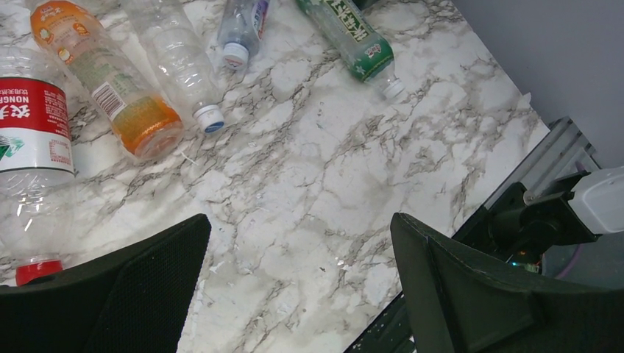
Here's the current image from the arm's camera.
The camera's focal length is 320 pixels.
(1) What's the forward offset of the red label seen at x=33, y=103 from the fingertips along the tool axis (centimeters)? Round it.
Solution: Close to 17 centimeters.
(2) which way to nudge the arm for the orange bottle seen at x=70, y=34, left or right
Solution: Easy: left.
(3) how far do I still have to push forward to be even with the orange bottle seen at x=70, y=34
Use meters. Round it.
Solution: Approximately 0.24 meters.
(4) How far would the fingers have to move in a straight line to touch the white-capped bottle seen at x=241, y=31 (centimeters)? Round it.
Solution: approx 33 centimeters
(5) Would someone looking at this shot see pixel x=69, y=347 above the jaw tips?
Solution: No.
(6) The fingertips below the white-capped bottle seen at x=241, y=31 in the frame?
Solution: Yes.
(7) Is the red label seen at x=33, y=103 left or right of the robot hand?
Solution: The answer is left.
